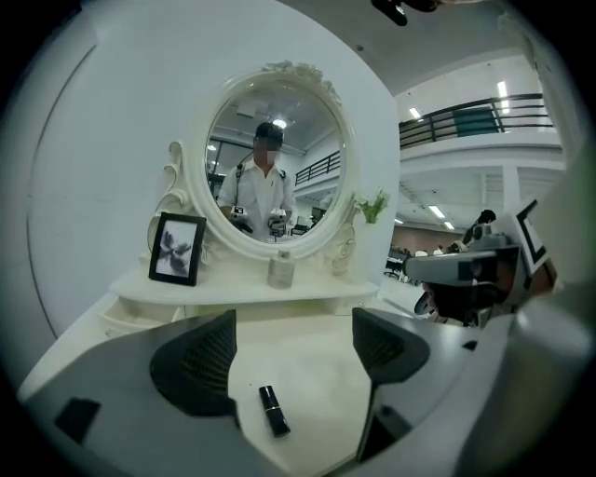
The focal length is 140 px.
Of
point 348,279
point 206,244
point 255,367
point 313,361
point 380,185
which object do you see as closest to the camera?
point 255,367

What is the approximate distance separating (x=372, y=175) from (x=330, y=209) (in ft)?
0.98

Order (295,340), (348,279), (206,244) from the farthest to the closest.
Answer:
(348,279) → (206,244) → (295,340)

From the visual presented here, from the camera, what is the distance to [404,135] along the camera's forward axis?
221.5cm

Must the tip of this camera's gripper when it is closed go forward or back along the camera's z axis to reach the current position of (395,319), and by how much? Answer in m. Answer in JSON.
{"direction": "back", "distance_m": 0.054}

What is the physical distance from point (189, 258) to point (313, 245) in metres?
0.34

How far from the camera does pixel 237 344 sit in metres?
0.24

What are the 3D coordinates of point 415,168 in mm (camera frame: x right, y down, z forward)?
(2188, -1332, 1991)

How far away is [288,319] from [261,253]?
195 mm

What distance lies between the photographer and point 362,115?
489 millimetres

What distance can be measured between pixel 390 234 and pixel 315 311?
62.1 cm

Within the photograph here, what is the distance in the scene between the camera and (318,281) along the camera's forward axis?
17.27 inches

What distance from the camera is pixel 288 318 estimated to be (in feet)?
1.19

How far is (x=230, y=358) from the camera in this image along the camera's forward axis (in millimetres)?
67

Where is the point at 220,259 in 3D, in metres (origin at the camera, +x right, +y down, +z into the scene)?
(-0.207, 0.053, 0.346)

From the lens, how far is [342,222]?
0.47m

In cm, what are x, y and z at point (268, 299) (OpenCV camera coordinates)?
(-6.5, 13.3, 29.5)

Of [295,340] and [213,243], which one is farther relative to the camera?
[213,243]

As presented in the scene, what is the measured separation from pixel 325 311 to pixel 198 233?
0.42 metres

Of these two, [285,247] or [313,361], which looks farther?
[285,247]

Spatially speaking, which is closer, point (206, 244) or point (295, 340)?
point (295, 340)

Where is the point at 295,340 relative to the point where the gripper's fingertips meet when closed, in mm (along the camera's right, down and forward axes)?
(-13, 177, 171)

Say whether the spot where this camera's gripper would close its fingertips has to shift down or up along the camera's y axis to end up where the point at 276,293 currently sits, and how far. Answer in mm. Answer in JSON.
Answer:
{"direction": "down", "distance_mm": 74}

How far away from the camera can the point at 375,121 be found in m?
0.54

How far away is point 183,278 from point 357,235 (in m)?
0.52

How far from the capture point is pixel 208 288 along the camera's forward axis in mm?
269

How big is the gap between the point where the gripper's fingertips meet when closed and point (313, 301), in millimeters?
402
